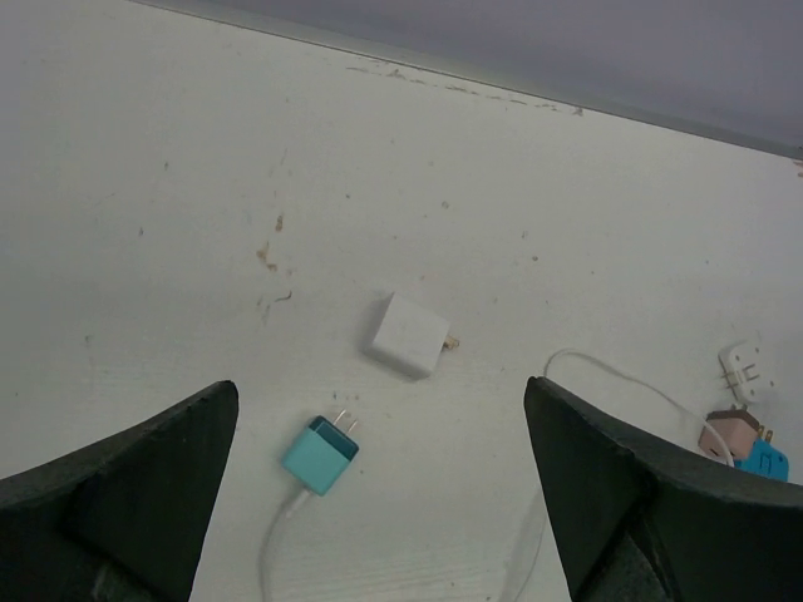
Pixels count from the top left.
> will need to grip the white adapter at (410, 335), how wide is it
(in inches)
about 2.2 inches
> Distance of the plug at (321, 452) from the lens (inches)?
about 13.9 inches
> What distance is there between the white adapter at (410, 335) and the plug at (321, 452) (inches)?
about 4.5 inches
